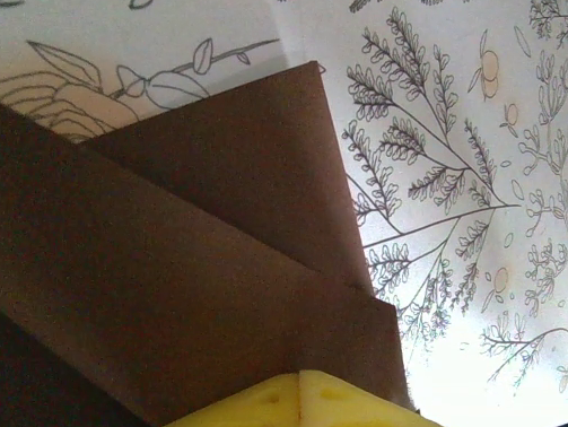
### Am I right that point <536, 336> is closer to the camera than point <358, 6>, or not?
1: No 2: Yes
1

### What's the distance to point <325, 171> from the camera position?
1: 4.6 centimeters 2: 9.3 centimeters 3: 18.6 centimeters
2

### Say which is more distant from the camera: point <316, 51> or point <112, 127>.
1: point <112, 127> 2: point <316, 51>
2

### At what distance from the camera does point <79, 262> appear?
1: 29.9 centimeters 2: 13.8 centimeters 3: 6.4 centimeters 4: 65.0 centimeters
3

